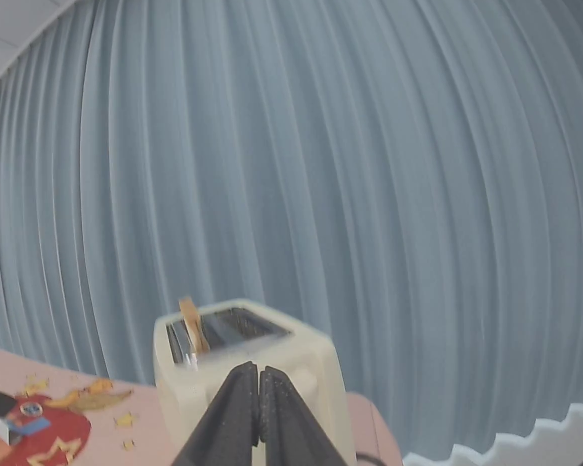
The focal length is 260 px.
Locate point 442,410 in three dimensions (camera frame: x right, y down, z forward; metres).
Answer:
(0.562, 0.633, 0.769)

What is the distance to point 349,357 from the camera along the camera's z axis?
81.6 cm

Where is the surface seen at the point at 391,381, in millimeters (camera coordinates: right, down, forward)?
(356, 510, 809)

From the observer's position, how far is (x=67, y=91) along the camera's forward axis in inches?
41.11

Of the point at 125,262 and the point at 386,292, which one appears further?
the point at 125,262

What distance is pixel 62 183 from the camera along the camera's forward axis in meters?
1.020

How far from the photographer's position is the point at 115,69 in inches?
37.72

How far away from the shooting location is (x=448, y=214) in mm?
763

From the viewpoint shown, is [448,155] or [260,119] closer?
[448,155]

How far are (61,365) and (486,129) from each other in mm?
2328

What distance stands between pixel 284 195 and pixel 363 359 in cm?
62.0

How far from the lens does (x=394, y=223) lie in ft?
2.652

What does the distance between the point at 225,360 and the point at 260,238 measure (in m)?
0.689

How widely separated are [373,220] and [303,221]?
219 mm

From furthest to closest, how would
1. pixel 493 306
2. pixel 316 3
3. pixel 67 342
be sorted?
pixel 67 342
pixel 316 3
pixel 493 306

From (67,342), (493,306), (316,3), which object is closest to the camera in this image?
(493,306)

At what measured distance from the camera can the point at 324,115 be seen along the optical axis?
84.1 centimetres

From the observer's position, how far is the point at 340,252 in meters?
0.834

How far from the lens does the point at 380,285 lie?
809mm

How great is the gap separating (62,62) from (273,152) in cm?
152.9

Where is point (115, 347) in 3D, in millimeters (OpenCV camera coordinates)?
(-781, 526, 955)

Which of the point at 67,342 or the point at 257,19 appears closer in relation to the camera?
the point at 257,19

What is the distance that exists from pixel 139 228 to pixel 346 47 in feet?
3.515
